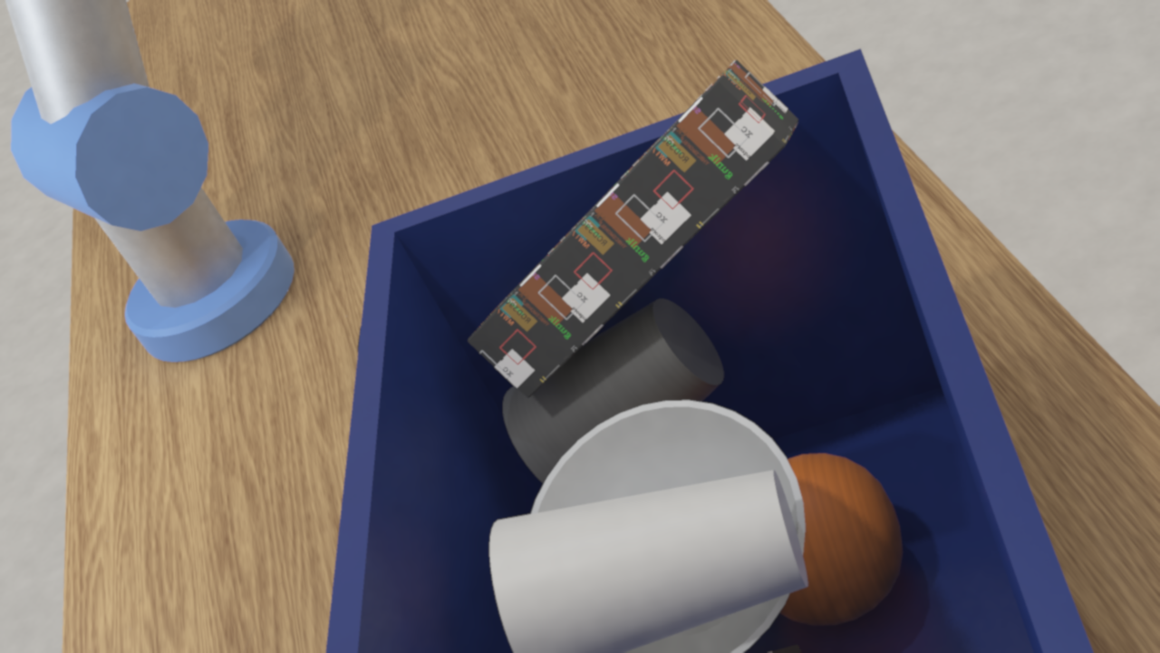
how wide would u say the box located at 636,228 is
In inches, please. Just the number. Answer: 1.6
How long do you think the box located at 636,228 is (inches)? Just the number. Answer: 7.3
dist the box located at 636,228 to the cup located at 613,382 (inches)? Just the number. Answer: 3.5
